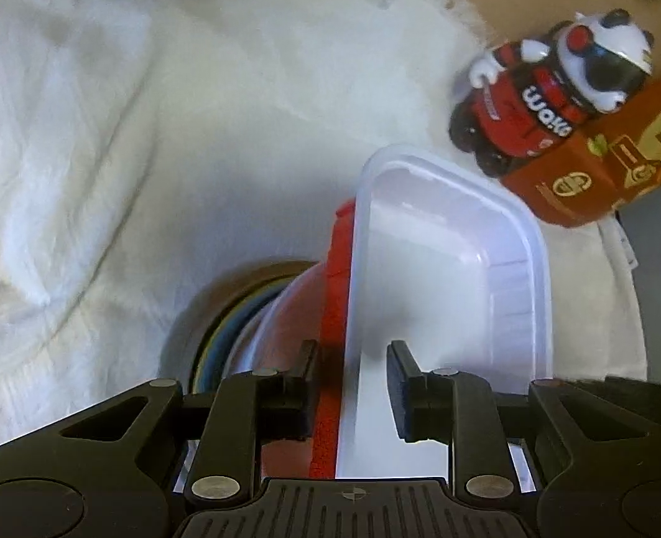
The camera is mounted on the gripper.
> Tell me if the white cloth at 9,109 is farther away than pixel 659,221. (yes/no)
No.
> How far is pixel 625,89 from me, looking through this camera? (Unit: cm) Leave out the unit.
34
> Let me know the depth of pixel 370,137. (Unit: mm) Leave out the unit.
427
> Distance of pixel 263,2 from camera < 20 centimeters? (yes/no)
No.
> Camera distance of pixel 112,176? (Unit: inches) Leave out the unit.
11
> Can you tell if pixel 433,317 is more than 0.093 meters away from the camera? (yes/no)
Yes.
